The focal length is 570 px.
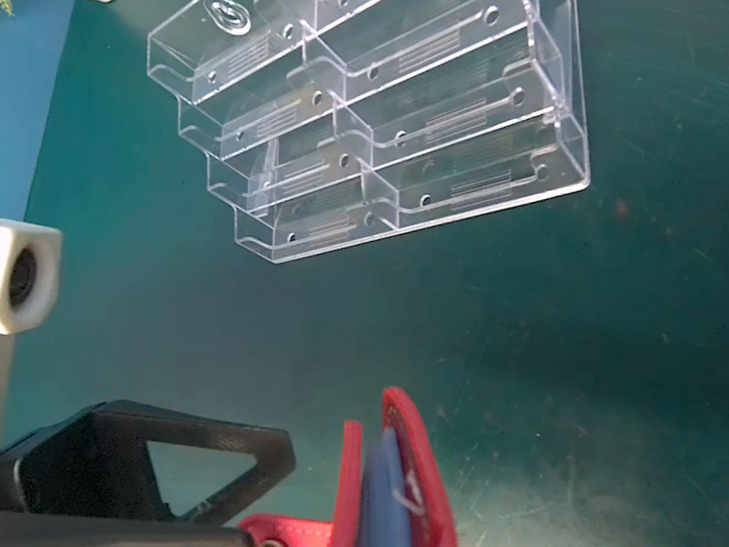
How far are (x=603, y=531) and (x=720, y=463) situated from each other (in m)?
0.047

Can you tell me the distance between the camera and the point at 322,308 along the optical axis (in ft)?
1.084

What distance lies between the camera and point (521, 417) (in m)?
0.243

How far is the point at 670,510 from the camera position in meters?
0.202

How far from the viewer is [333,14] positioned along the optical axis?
273 mm

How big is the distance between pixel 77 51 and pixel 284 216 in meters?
0.455

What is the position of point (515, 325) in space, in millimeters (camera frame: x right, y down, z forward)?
(66, 21, 254)

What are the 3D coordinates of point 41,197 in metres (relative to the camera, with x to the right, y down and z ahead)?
(-0.369, -0.080, 0.647)

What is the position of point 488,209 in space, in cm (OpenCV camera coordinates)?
(5.8, -2.8, 27.5)

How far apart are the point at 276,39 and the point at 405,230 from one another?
0.113 m

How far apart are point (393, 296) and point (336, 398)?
0.061 metres

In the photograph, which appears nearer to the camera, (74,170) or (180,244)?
(180,244)

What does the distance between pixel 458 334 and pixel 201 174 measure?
0.855 feet

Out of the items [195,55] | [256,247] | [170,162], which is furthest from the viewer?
[170,162]

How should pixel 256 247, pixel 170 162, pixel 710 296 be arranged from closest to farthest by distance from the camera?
pixel 710 296 < pixel 256 247 < pixel 170 162

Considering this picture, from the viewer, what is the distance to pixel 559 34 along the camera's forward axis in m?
0.256

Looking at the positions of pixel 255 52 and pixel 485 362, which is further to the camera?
pixel 255 52

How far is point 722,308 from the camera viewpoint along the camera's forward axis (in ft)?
0.677

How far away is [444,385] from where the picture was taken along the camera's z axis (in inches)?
10.61

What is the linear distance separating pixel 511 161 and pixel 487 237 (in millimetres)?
35

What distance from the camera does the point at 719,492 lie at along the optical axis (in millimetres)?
195

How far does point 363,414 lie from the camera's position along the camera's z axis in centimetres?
29.6

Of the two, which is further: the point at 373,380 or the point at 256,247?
the point at 256,247
